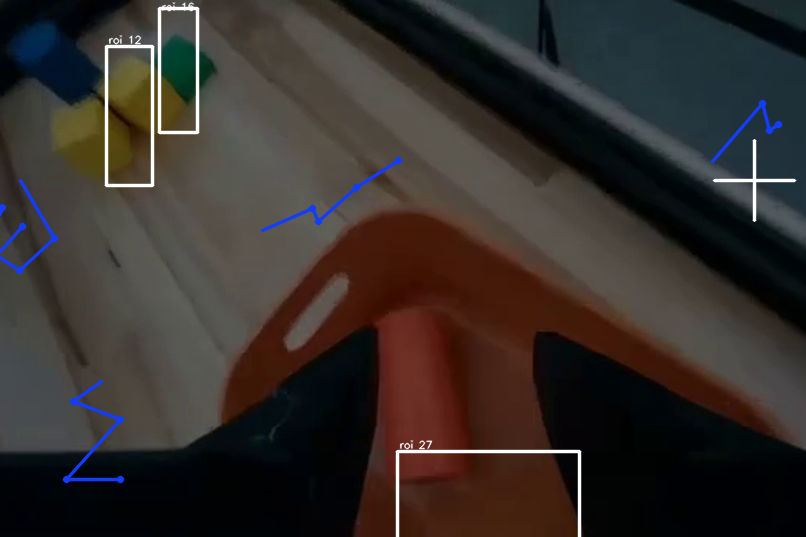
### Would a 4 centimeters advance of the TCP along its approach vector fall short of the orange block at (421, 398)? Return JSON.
{"estimate": true}

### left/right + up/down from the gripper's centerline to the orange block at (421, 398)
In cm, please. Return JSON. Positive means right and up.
{"right_cm": -0.8, "up_cm": -5.7}

